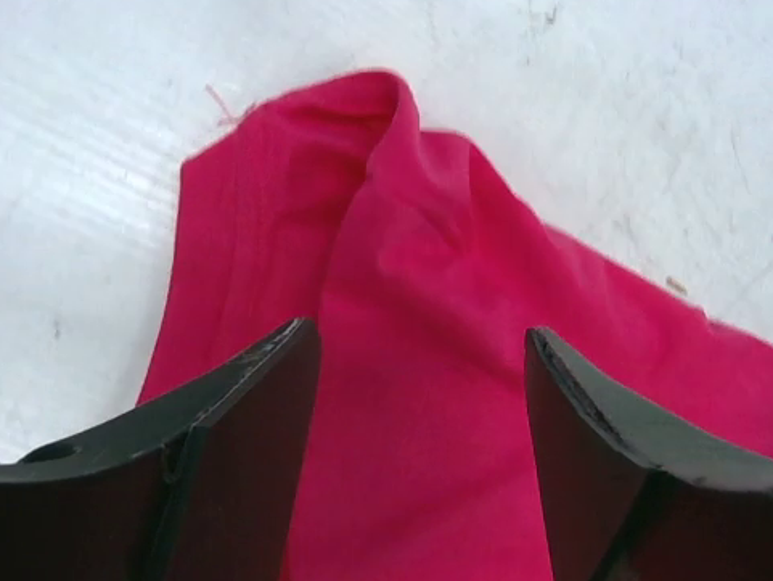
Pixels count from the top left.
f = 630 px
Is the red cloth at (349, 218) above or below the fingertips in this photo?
above
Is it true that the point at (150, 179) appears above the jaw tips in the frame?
yes
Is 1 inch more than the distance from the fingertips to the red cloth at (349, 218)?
no
